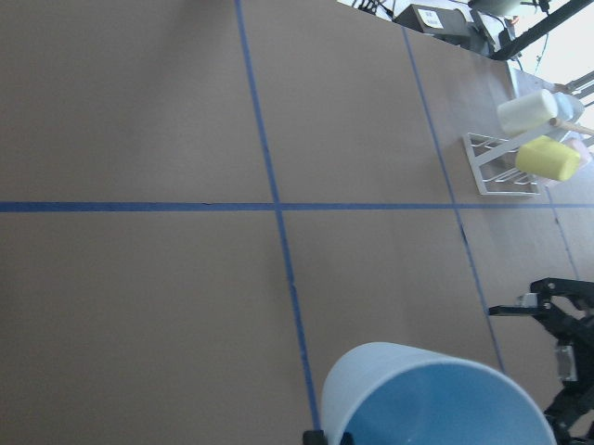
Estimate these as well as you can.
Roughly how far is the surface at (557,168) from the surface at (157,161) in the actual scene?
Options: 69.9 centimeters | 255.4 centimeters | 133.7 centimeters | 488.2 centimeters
69.9 centimeters
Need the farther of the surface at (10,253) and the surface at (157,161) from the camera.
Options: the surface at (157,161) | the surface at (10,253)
the surface at (157,161)
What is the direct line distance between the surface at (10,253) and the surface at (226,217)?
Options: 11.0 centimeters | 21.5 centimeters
21.5 centimeters
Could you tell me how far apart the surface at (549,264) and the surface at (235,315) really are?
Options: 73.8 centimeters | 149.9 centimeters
73.8 centimeters
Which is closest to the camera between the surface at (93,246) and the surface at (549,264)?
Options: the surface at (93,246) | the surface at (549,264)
the surface at (93,246)
